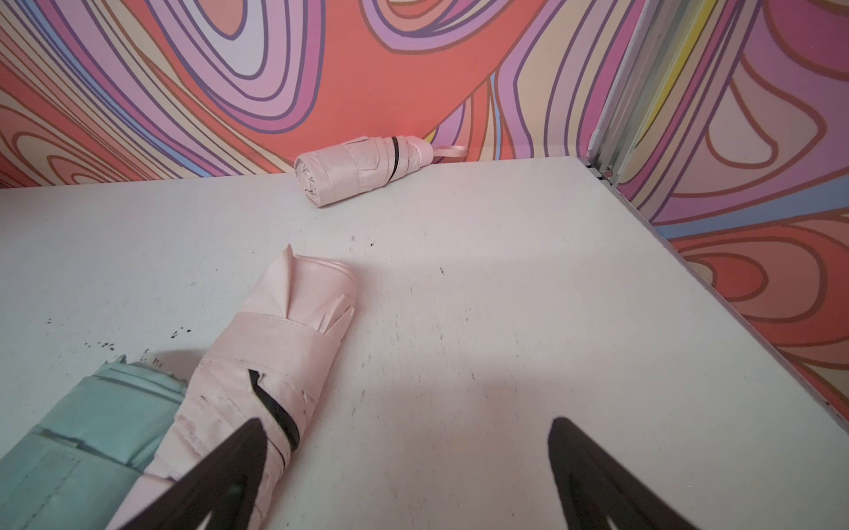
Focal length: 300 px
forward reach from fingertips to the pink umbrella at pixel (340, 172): 0.251m
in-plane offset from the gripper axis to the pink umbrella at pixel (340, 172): 0.074m left, 0.031m up
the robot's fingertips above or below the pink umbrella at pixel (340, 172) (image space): below
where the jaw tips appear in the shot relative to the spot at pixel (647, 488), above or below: above
